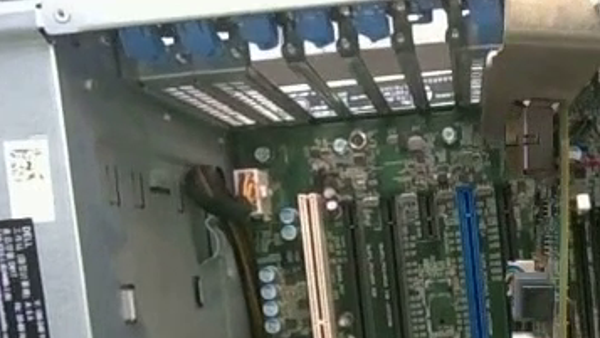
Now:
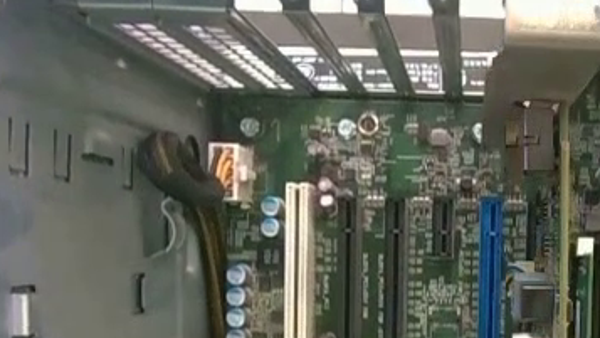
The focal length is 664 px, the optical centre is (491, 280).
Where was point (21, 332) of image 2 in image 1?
[130, 317]
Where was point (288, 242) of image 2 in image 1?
[305, 242]
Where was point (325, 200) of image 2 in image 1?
[330, 205]
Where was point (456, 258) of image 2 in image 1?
[442, 239]
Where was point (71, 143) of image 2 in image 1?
[142, 180]
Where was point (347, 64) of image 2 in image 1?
[334, 94]
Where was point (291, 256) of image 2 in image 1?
[309, 253]
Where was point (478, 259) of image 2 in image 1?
[459, 238]
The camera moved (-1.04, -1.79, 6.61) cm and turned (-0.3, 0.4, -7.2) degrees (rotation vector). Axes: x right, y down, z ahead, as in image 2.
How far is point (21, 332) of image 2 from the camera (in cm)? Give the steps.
Match in image 1: (130, 317)
Lens distortion: too large to triangulate
Estimated depth ≈ 16.8 cm
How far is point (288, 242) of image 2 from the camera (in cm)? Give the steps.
Match in image 1: (305, 242)
Lens distortion: small
With the camera's turn undone = (305, 242) rotated by (0.3, -0.4, 7.2) degrees = (306, 215)
Disparity in y = 215 - 242 = -27 px
Pixels from centre = 215 - 280 = -65 px
Depth = (focal length * move down - pixels from centre * move ahead) / disparity = (664 * (-1.79) - (-65) * 6.61) / (-27) = (-1188.56 - (-429.65)) / (-27) = -758.91 / (-27) = 28.1 cm
